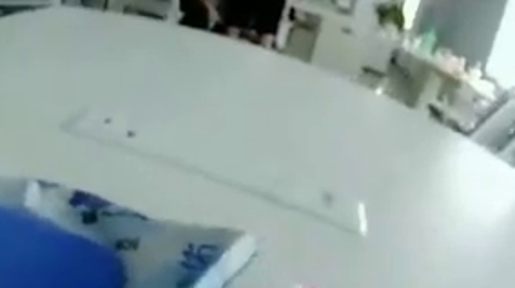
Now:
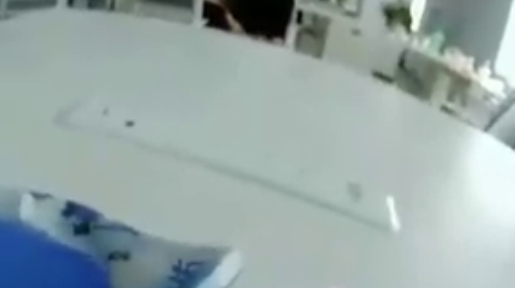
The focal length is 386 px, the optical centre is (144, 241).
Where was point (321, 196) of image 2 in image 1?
[298, 202]
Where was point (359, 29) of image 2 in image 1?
[351, 27]
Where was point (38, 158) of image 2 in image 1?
[49, 163]
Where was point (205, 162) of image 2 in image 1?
[196, 169]
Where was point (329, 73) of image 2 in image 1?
[315, 79]
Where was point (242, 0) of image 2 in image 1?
out of view
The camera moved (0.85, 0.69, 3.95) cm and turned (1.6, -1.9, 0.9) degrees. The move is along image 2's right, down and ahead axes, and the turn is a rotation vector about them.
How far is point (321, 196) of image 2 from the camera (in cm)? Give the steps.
Match in image 1: (298, 202)
Lens distortion: too large to triangulate
Depth by eye ≈ 26.8 cm
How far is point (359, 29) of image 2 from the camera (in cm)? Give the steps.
Match in image 1: (351, 27)
Lens distortion: too large to triangulate
Depth by eye ≈ 210.1 cm
